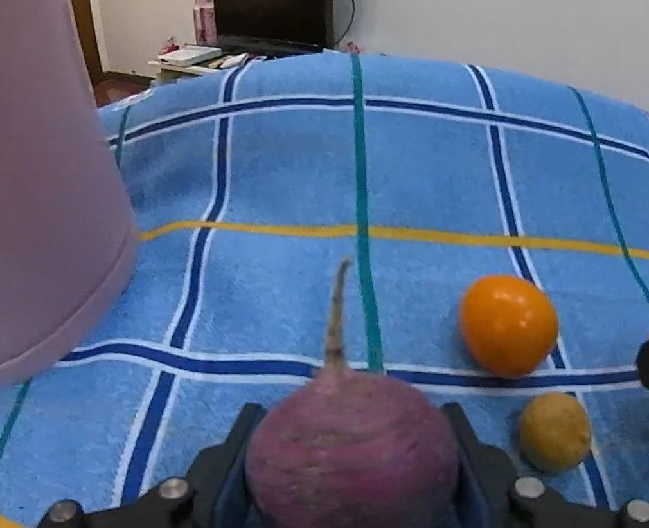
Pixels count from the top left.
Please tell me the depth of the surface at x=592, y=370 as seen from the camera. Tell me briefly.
Approximately 13.3 cm.

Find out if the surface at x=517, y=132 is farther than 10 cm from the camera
Yes

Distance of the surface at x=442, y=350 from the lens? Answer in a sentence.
That's 14.1 cm.

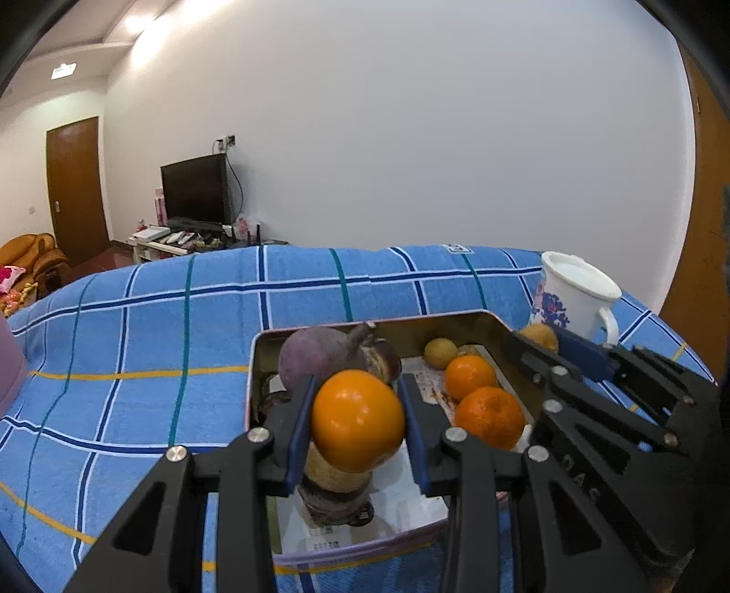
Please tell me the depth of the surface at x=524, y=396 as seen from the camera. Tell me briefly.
Approximately 19.3 cm.

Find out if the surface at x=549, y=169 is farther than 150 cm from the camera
No

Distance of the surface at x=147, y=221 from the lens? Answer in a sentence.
That's 214.9 cm.

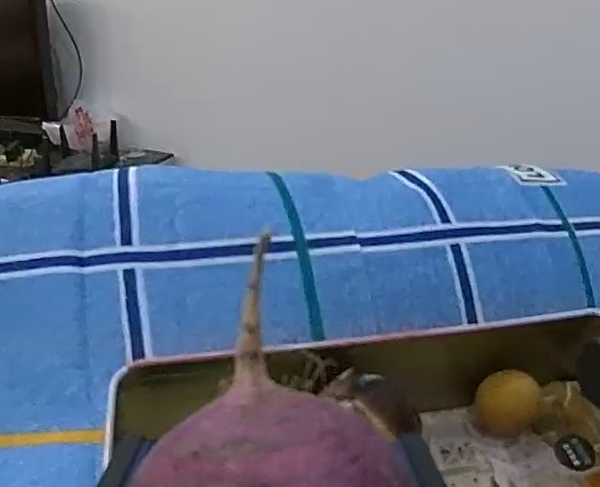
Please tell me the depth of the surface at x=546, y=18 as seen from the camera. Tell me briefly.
Approximately 98.6 cm.

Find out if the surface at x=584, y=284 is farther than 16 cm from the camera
Yes

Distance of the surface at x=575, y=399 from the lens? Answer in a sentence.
That's 21.5 cm.

